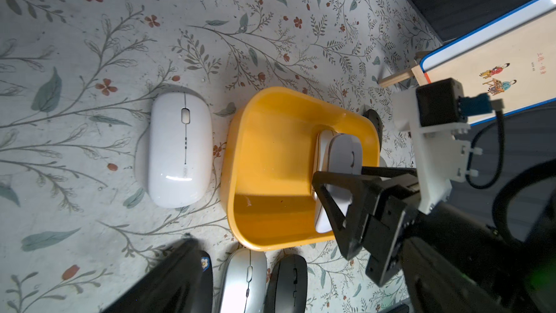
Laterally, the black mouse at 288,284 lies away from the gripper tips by 0.6 in left.
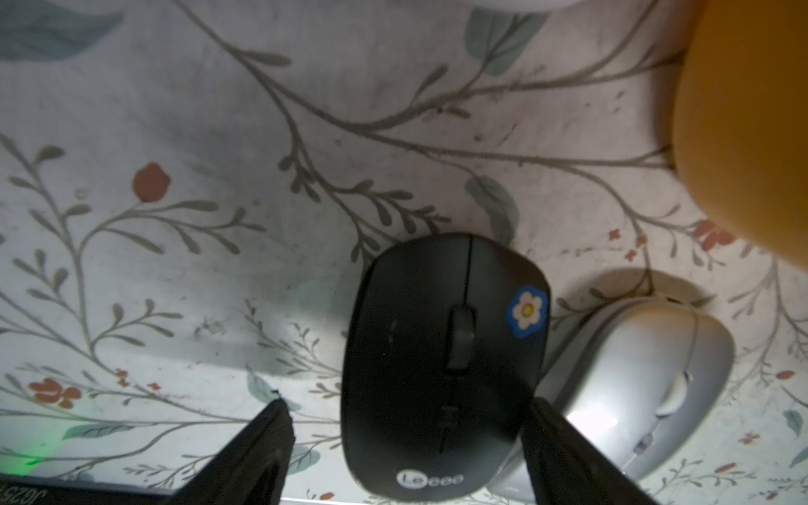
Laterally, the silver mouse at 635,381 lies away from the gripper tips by 2.7 in right.
